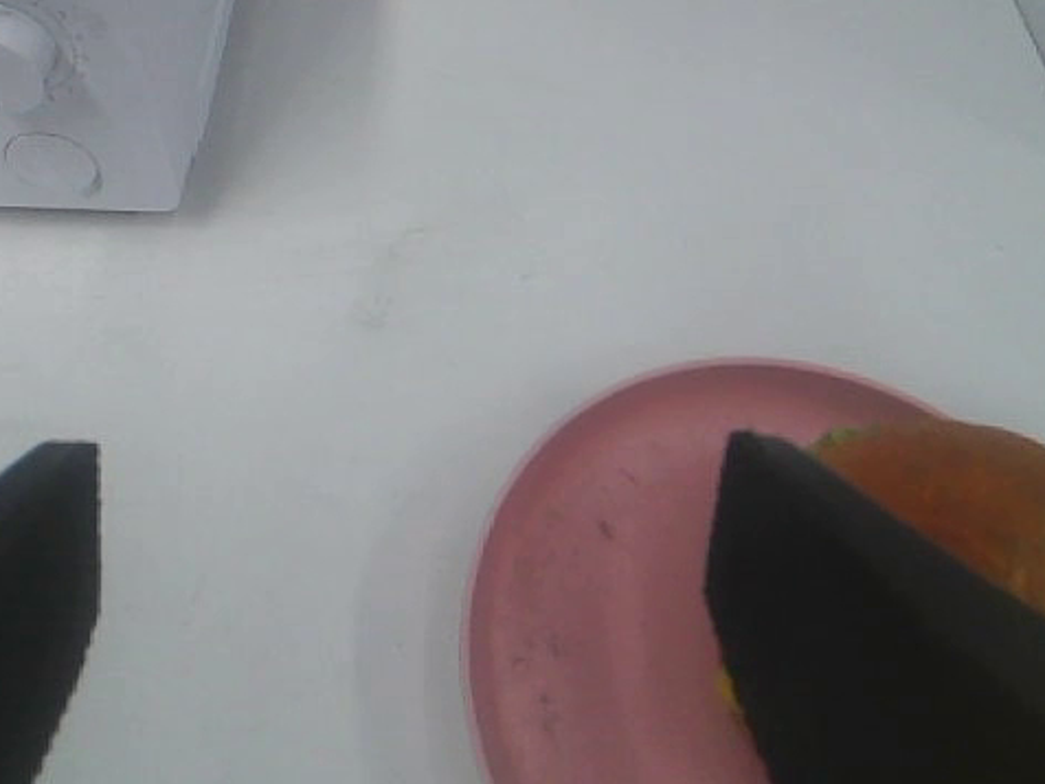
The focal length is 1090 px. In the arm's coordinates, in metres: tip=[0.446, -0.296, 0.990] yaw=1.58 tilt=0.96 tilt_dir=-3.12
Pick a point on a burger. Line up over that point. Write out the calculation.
Burger: pixel (991, 504)
Going straight down, the gripper lands: below the image
Error right in the image ≈ 0.152 m
Error up in the image ≈ 0.058 m
Image right, in the arm's axes = (cos(yaw), sin(yaw)) = (cos(1.58), sin(1.58)) = (-0.009, 1.000)
Image up, in the arm's axes = (-sin(yaw), cos(yaw)) = (-1.000, -0.009)
Move = error right · image right + error up · image up = 0.152 · (-0.009, 1.000) + 0.058 · (-1.000, -0.009) = (-0.059, 0.151) m
Goal = tip + move = (0.446, -0.296) + (-0.059, 0.151) = (0.387, -0.145) m
Length of the move = √((-0.059)² + 0.151²) = 0.162 m
Already lined up (within 0.02 m)? 0.162 ≥ 0.02, so no
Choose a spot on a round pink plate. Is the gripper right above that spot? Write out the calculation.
Round pink plate: pixel (624, 585)
Going straight down, the gripper lands: below the image
Error right in the image ≈ 0.078 m
Error up in the image ≈ 0.066 m
Image right, in the arm's axes = (cos(yaw), sin(yaw)) = (cos(1.58), sin(1.58)) = (-0.009, 1.000)
Image up, in the arm's axes = (-sin(yaw), cos(yaw)) = (-1.000, -0.009)
Move = error right · image right + error up · image up = 0.078 · (-0.009, 1.000) + 0.066 · (-1.000, -0.009) = (-0.067, 0.077) m
Goal = tip + move = (0.446, -0.296) + (-0.067, 0.077) = (0.379, -0.219) m
Length of the move = √((-0.067)² + 0.077²) = 0.102 m
Lined up (within 0.02 m)? 0.102 ≥ 0.02, so no
